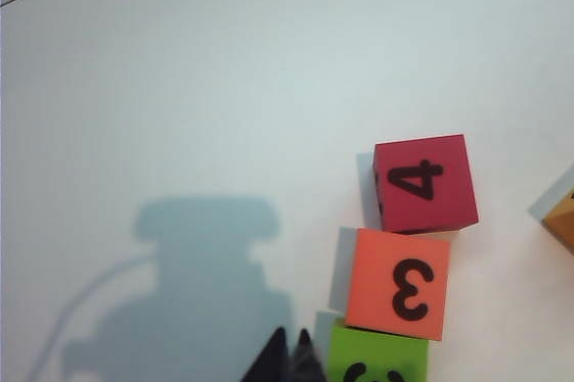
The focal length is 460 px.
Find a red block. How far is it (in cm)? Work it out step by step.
Location: (424, 185)
Edges: (377, 191), (471, 180)
Size in pixels = √((471 − 377)² + (191 − 180)²) = 95 px
True size ≈ 5.1 cm
Depth = focal length × true size ÷ size in pixels = 460 × 5.1 ÷ 95 = 24.7 cm
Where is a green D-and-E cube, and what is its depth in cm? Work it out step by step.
Location: (373, 367)
Edges: (329, 361), (426, 368)
Size in pixels = √((426 − 329)² + (368 − 361)²) = 97 px
True size ≈ 4.9 cm
Depth = focal length × true size ÷ size in pixels = 460 × 4.9 ÷ 97 = 23.2 cm
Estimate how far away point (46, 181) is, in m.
0.321
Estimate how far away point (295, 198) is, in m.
0.309
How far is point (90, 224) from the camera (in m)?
0.312
